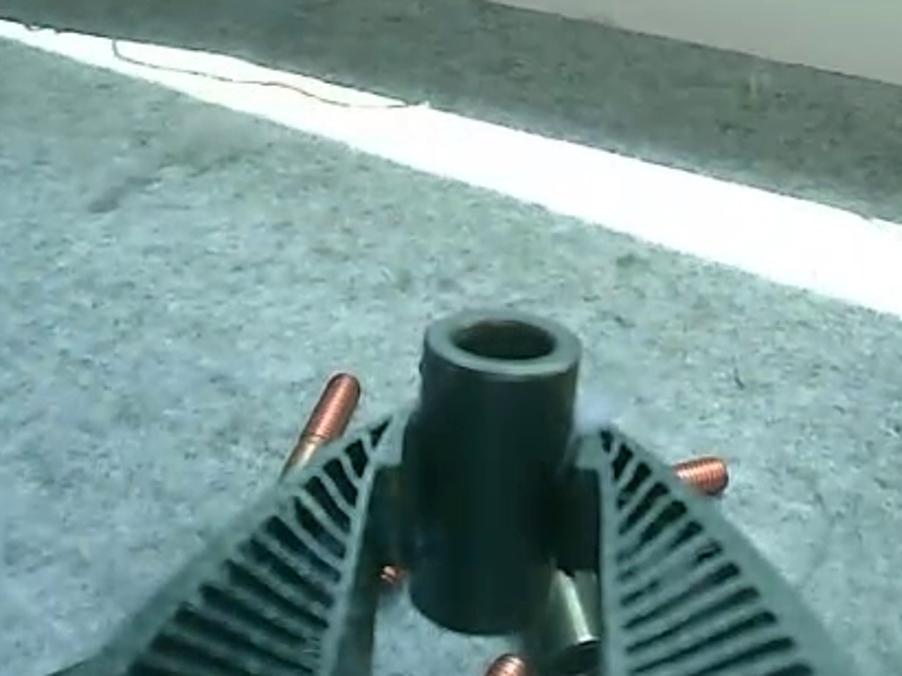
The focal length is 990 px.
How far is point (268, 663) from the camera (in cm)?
8.6
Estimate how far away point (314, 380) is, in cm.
29.4
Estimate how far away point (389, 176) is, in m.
0.382
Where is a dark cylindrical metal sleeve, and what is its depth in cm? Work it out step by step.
Location: (486, 442)
Endpoints: (463, 630), (503, 314)
Size in the image = sqrt((503 - 463)^2 + (630 - 314)^2) = 319 px
Physical size ≈ 4.0 cm
Depth = focal length * physical size / size in the image = 990 * 4.0 / 319 = 12.4 cm
